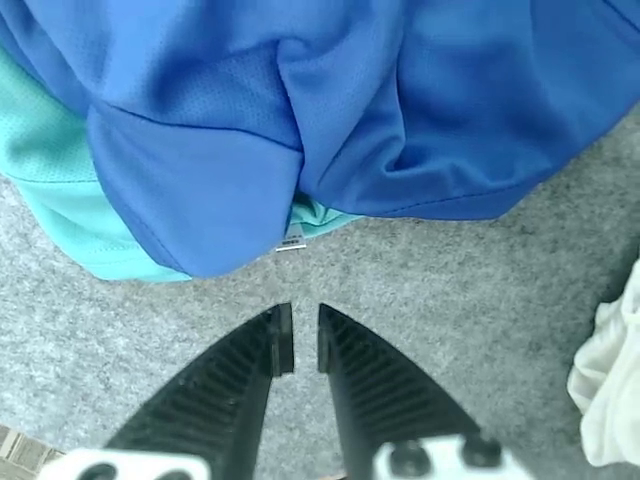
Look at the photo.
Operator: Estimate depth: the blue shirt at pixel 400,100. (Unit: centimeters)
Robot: 17.4
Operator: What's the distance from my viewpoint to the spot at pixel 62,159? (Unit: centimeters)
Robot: 15.8
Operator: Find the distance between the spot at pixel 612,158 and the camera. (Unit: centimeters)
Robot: 20.3
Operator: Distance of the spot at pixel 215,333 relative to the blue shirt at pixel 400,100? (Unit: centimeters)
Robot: 14.4
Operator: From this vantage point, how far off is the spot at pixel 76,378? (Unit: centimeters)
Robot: 23.9
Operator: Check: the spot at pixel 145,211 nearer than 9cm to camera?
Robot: Nope
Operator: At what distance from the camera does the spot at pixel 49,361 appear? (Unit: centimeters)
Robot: 23.6
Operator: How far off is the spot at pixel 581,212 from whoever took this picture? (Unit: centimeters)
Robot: 21.2
